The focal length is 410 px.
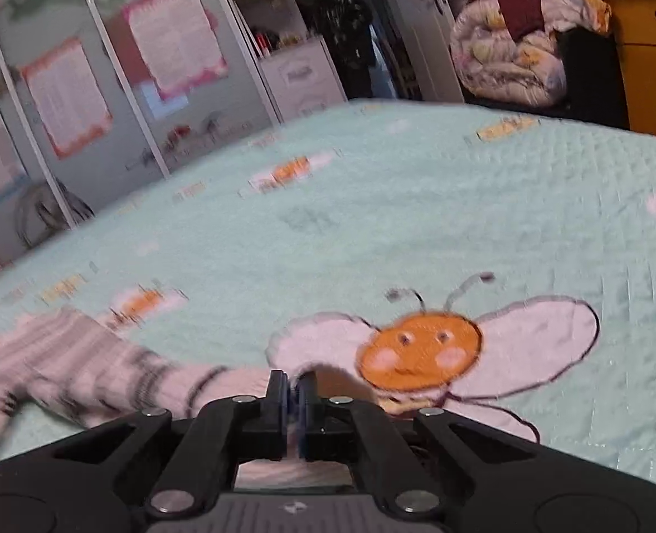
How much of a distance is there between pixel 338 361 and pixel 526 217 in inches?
6.98

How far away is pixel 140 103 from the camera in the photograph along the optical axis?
200.8 centimetres

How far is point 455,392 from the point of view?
17.6cm

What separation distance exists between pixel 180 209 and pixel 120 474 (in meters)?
0.785

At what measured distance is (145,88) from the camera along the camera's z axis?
6.494 ft

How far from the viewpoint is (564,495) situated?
0.051 meters

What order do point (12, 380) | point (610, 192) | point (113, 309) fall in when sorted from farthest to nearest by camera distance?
1. point (113, 309)
2. point (12, 380)
3. point (610, 192)

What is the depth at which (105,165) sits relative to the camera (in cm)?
210.2

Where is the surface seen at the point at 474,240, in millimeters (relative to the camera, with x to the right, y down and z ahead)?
(104, -19, 283)

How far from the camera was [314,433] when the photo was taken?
90mm

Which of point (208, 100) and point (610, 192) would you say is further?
point (208, 100)

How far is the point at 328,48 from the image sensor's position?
210.7 cm

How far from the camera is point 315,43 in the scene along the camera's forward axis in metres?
2.082

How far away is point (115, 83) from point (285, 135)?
1485 millimetres

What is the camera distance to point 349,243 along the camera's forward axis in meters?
0.358

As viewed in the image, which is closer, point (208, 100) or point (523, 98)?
point (523, 98)

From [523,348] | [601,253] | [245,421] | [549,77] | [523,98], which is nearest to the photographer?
[245,421]

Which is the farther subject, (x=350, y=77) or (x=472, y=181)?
(x=350, y=77)

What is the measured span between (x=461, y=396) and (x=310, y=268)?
191 mm

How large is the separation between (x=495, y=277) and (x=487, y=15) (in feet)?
4.052

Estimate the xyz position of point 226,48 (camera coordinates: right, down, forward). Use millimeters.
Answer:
(-534, -1191, 1998)

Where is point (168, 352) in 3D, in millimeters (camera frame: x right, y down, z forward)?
(-124, 66, 303)

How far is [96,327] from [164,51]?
82.03 inches
